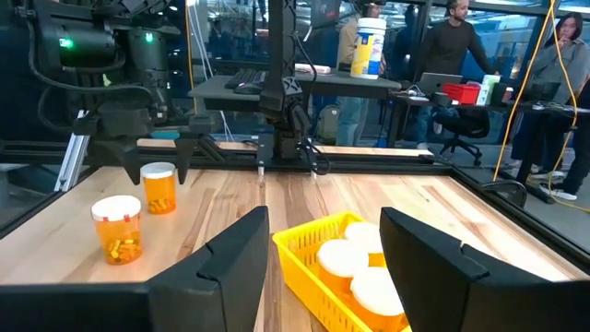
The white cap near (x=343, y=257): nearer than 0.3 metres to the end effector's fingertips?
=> Yes.
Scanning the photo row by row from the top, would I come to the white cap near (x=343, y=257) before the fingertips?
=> No.
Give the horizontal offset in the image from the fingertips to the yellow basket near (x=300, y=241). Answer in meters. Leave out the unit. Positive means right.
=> -0.012
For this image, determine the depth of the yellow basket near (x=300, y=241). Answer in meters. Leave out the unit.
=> 0.323
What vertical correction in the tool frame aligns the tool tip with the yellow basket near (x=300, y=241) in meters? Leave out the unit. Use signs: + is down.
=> 0.134
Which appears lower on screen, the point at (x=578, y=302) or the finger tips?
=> The point at (x=578, y=302).
